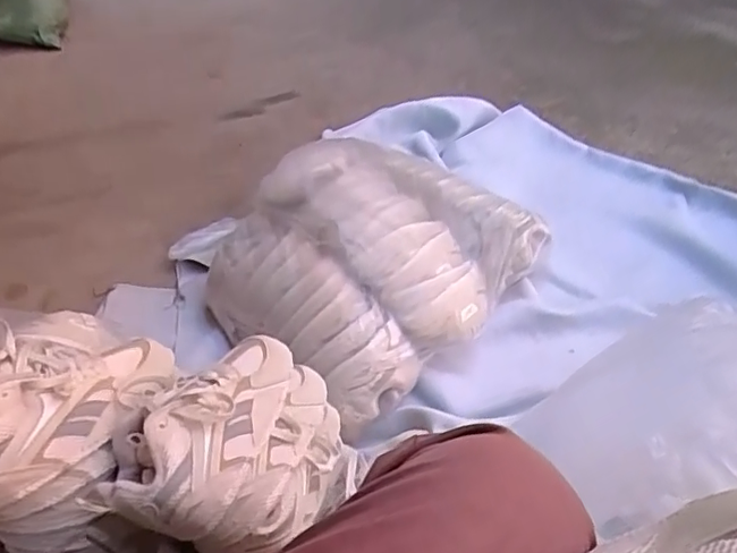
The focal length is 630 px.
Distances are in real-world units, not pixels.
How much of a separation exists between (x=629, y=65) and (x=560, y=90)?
165 mm

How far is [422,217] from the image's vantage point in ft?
3.00

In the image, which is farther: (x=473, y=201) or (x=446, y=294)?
(x=473, y=201)

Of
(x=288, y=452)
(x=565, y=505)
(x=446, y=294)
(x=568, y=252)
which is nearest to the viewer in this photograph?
(x=565, y=505)

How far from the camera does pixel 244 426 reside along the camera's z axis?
581mm

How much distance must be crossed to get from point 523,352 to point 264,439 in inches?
19.76

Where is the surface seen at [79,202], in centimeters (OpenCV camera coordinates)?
(-63.5, -16.3, 139.1)

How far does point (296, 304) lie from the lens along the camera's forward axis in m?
0.84

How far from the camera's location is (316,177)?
0.93 m

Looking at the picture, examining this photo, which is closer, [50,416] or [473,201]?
[50,416]

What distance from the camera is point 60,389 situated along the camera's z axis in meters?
0.55

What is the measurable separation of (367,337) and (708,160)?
36.96 inches

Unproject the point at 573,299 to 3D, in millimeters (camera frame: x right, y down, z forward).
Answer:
(324, 37, 1001)

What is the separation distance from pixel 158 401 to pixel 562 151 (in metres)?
0.95

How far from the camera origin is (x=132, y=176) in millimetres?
1341

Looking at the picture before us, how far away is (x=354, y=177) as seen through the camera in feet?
3.04

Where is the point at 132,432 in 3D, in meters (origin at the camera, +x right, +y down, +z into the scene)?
(-0.210, 0.139, 0.563)

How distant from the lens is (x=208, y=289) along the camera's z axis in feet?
3.41

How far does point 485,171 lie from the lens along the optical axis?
120.2cm

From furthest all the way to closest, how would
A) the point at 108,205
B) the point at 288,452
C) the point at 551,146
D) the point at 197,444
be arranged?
the point at 108,205 > the point at 551,146 > the point at 288,452 > the point at 197,444

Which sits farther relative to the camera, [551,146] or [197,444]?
[551,146]

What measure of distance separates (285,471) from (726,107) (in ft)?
4.47

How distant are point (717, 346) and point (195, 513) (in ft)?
1.38
